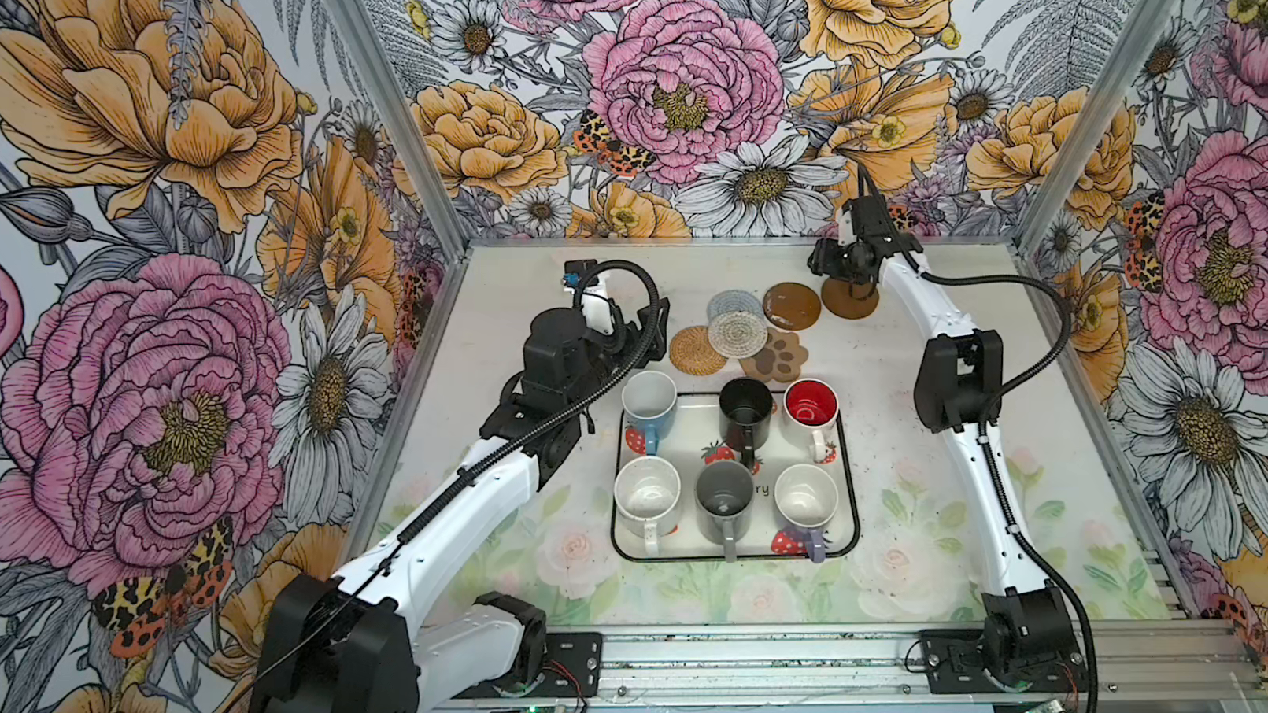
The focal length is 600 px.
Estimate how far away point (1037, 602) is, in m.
0.676
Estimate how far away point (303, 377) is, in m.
0.818
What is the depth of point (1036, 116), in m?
1.072
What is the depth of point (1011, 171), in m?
1.166
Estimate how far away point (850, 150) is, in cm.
112.4
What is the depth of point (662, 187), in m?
1.187
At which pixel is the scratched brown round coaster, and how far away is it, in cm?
(791, 306), 114.6 cm
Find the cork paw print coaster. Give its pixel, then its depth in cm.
(781, 357), 106.0 cm
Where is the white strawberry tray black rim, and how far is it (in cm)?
(696, 496), 78.7 cm
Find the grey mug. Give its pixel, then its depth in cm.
(725, 491), 87.3 cm
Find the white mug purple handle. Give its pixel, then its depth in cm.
(805, 496), 87.1 cm
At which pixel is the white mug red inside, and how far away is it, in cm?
(809, 407), 96.5 cm
